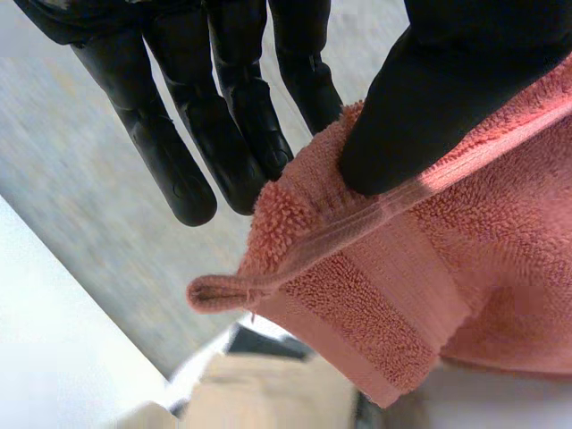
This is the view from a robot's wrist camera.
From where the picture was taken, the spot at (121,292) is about 71.5 cm away.
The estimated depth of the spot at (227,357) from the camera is 36.5 cm.
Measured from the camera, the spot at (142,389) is 64.7 cm away.
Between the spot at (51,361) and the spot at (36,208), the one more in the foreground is the spot at (51,361).
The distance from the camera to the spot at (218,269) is 75.4 cm.
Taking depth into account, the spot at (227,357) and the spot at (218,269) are 40.0 cm apart.
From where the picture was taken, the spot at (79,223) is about 68.4 cm away.
